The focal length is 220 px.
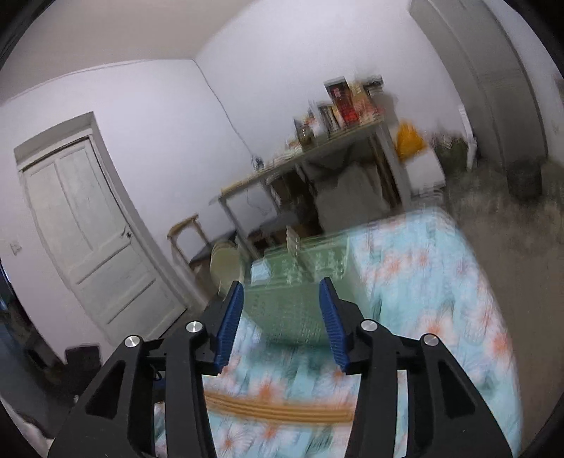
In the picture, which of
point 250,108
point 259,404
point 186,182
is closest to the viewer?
point 259,404

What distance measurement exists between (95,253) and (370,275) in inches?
75.99

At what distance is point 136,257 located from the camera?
1603mm

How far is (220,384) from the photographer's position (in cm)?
28.2

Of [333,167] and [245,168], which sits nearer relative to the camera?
[333,167]

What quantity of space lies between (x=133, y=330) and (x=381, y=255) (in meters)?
1.92

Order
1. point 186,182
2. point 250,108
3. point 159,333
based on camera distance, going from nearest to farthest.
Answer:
point 159,333
point 186,182
point 250,108

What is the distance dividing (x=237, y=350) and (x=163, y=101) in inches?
98.09

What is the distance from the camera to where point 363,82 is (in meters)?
1.50

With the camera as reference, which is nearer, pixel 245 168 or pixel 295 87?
pixel 295 87

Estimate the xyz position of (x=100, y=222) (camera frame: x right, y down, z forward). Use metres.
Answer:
(-1.526, -0.087, 1.386)

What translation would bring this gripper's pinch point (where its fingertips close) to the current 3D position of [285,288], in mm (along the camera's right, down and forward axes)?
(5, 24, 104)

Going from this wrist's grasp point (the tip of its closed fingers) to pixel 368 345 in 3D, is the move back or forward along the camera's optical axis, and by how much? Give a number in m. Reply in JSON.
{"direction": "back", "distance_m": 0.060}

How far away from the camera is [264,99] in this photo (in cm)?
220.5

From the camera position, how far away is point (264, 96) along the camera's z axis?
2.18 meters

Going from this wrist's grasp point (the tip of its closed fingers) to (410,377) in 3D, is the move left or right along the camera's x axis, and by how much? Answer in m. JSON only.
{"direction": "right", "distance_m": 0.050}

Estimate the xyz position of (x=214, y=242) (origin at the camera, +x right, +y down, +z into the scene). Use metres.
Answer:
(-0.545, 0.080, 1.778)

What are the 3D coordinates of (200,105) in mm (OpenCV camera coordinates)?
(-971, -1571, 2204)

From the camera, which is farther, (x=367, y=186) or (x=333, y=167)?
(x=333, y=167)

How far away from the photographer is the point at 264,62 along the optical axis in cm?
193.6

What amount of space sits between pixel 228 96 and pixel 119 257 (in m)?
2.29

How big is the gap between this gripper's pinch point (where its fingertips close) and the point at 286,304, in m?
0.13

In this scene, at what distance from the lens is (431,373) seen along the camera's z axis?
0.05 m

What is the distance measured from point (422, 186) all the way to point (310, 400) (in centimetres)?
174.7

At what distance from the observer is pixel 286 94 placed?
2064 mm

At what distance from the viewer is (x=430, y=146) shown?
1.44 metres

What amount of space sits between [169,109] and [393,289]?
8.216ft
